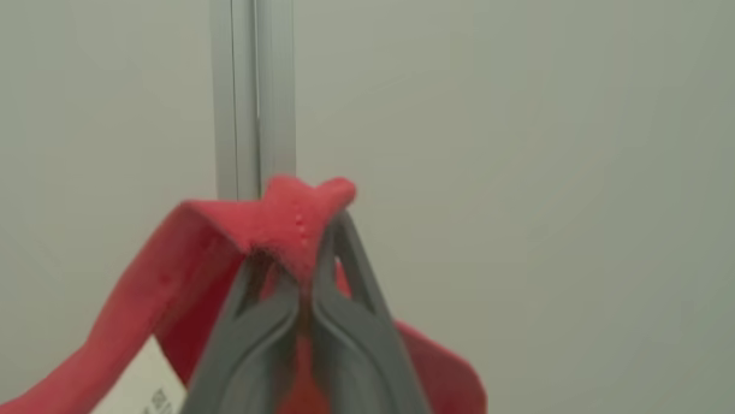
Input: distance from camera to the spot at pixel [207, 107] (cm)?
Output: Around 49.7 centimetres.
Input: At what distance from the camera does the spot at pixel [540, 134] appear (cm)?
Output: Close to 47.4 centimetres.
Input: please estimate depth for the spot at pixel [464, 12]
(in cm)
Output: I'd estimate 46.6 centimetres.
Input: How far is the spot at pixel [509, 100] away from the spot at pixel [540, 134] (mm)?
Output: 35 millimetres
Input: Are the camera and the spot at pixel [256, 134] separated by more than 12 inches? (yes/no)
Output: Yes.
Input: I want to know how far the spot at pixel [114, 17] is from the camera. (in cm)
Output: Around 48.8 centimetres.
